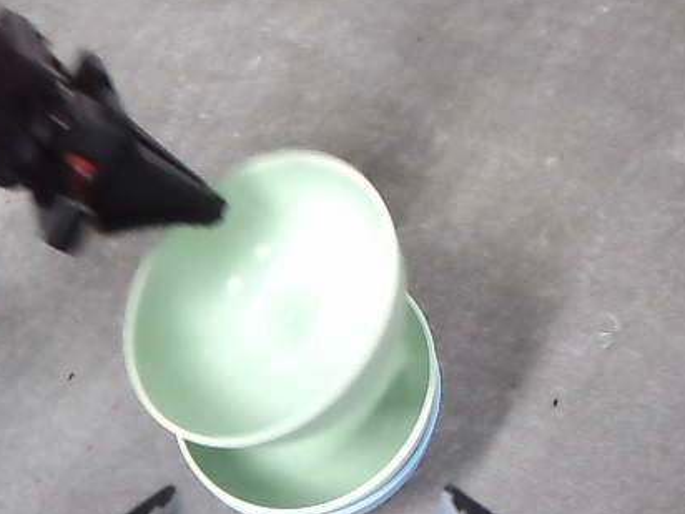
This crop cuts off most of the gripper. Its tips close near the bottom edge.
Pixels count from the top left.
Along the line the hand is pointing, how far ahead of the fingertips does the held bowl at column 266, row 296 lie? I need it in m. Format: JSON
Answer:
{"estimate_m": 0.240}
how much do we shift the wrist sideways to center the fingers on the nested bowl at column 315, row 471
I need it in m. Format: JSON Positive means right.
Answer:
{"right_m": 0.003}
Gripper needs to go left or right to reach the held bowl at column 266, row 296? Format: JSON
Answer:
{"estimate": "left"}
Compute the distance along the gripper's forward axis from the finger tips to the nested bowl at column 315, row 471. I need it in m. Format: JSON
Answer:
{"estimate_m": 0.218}
